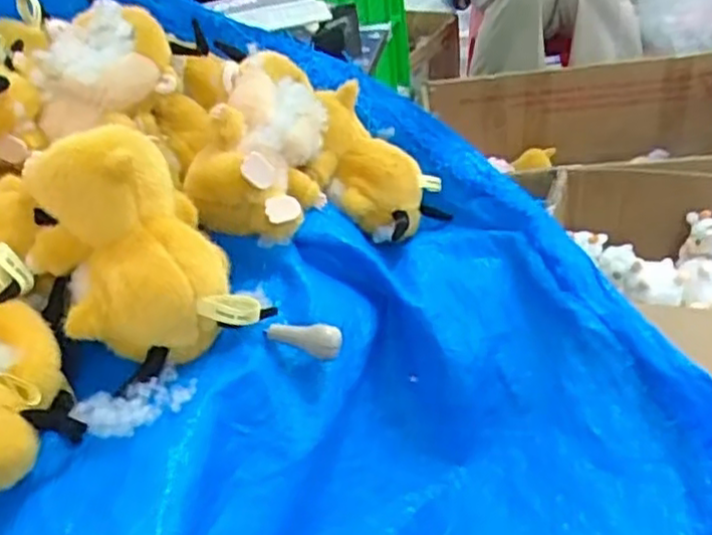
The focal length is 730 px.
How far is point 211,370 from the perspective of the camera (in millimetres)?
421

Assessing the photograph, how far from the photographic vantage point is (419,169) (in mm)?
622

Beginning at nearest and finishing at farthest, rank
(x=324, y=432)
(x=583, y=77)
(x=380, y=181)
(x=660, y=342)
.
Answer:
(x=324, y=432)
(x=660, y=342)
(x=380, y=181)
(x=583, y=77)

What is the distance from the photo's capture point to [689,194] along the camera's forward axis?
3.534 ft

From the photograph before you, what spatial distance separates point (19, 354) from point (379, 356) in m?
0.264

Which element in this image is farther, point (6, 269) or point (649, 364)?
point (649, 364)

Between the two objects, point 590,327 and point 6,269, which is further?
point 590,327

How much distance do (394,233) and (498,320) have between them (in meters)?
0.107

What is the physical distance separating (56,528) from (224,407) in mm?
105

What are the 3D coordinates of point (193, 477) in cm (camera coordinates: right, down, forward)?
(-8.3, 10.7, 36.9)

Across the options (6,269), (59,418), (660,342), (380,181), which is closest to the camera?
(59,418)

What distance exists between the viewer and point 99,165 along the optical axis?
402mm

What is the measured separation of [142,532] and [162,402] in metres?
0.075

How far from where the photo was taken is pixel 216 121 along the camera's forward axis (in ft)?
1.626

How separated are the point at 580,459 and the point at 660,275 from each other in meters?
0.590

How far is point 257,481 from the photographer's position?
1.368 ft

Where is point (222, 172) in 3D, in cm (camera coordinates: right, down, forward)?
(-9.1, -6.4, 49.1)

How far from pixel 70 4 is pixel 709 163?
34.88 inches

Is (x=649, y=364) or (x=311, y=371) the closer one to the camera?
(x=311, y=371)

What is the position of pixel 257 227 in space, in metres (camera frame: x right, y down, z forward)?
(-0.070, -0.028, 0.518)

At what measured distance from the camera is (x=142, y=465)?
36.8 centimetres

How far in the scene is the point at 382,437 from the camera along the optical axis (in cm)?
56.8

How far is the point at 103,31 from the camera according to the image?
545 millimetres
